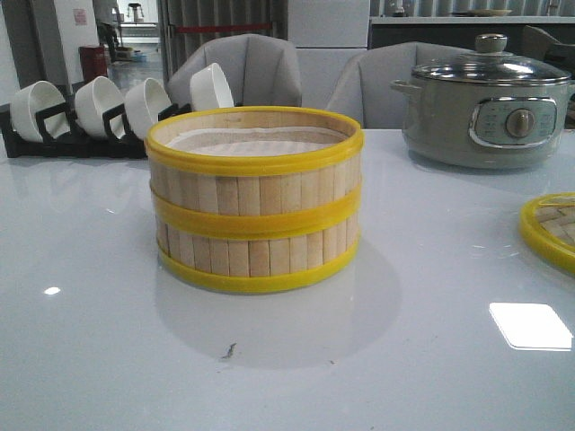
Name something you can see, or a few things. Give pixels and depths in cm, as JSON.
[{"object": "bamboo steamer lid", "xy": [547, 222], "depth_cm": 47.9}, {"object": "grey-green electric pot", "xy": [451, 125], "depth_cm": 66.5}, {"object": "glass pot lid", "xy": [491, 62], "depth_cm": 69.7}, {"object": "black dish rack", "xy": [106, 143], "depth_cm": 78.7}]
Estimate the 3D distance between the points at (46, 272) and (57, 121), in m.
0.516
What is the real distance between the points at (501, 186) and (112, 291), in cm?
55.3
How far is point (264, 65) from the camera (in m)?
1.531
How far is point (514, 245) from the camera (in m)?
0.486
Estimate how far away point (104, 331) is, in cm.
36.0
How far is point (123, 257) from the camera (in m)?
0.469
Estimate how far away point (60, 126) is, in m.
0.852
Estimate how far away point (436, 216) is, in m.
0.556
